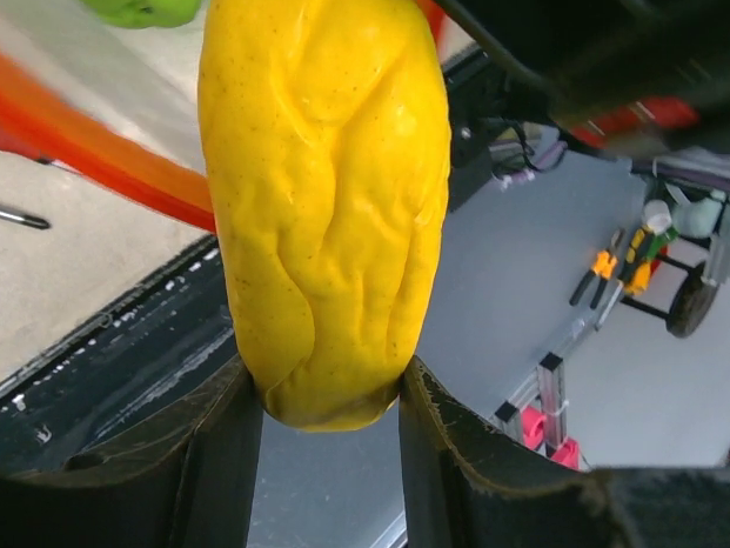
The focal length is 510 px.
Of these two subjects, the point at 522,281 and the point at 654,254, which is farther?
the point at 654,254

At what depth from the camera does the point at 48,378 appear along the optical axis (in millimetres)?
305

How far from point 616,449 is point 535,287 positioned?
1852 mm

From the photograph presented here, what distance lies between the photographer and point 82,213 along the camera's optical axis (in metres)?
0.284

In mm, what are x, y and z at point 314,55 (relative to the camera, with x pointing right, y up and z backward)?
(-8, 34, -78)

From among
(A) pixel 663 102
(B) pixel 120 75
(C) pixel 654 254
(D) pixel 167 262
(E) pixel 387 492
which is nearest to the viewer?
(A) pixel 663 102

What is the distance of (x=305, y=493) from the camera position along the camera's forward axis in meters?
0.525

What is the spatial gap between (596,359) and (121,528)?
2486mm

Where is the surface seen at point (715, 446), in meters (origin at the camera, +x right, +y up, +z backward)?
(1.439, -0.706, -2.080)

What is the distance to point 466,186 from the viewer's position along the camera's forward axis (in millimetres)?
495

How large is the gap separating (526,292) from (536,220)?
106mm

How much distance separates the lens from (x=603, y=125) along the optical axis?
8.5 centimetres

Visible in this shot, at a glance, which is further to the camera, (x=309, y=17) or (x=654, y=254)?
(x=654, y=254)

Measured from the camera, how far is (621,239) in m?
0.803

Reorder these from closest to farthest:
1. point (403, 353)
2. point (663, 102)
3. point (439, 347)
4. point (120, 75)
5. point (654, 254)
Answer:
point (663, 102) → point (403, 353) → point (120, 75) → point (439, 347) → point (654, 254)

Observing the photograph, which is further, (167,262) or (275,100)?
(167,262)

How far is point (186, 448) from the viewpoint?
76 mm

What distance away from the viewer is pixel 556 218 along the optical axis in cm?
64.9

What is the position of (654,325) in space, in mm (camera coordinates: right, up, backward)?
(1275, -225, -2238)

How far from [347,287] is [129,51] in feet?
0.794

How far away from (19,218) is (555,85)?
27.6 centimetres

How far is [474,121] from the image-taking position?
0.458 m

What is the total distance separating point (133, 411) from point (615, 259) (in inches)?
28.28
